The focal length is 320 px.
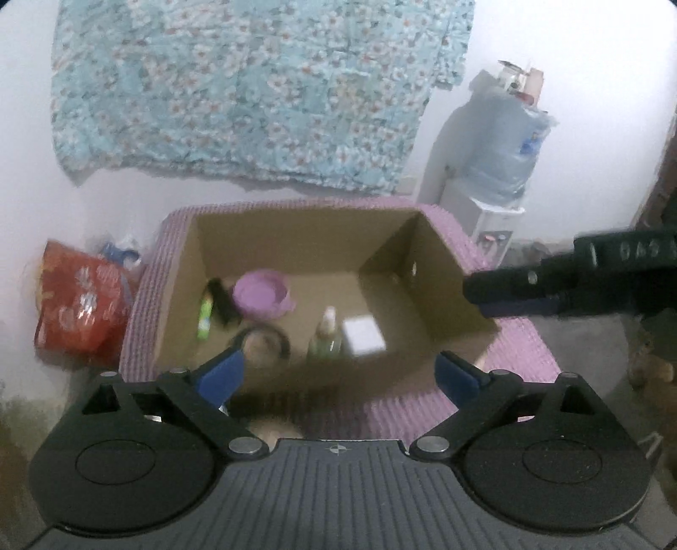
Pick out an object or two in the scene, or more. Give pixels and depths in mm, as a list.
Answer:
- open cardboard box [431,279]: 388 mm
- small green bottle [326,339]: 284 mm
- large bottle [499,152]: 905 mm
- purple bowl [262,296]: 391 mm
- red patterned bag [80,305]: 553 mm
- green tube [206,317]: 354 mm

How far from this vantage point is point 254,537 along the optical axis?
3.6 cm

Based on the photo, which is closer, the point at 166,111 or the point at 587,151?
the point at 166,111

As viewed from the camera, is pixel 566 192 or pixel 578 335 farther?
pixel 566 192

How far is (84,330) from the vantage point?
0.55m

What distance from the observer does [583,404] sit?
65 mm

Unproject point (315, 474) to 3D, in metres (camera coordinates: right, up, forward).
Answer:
(-0.005, -0.038, 0.052)

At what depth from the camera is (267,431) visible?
240mm

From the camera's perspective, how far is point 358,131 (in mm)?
952

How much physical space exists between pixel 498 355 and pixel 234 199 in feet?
3.07

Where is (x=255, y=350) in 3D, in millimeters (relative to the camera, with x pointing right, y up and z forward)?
(-93, -80, 336)

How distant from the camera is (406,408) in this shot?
1.029 ft

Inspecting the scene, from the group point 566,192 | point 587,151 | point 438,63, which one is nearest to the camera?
point 438,63

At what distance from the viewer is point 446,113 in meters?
0.97

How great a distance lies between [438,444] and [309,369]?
0.18 meters

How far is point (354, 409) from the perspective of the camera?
0.31 metres

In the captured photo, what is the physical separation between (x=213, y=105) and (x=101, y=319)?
2.149 feet

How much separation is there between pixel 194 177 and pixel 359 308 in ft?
2.63
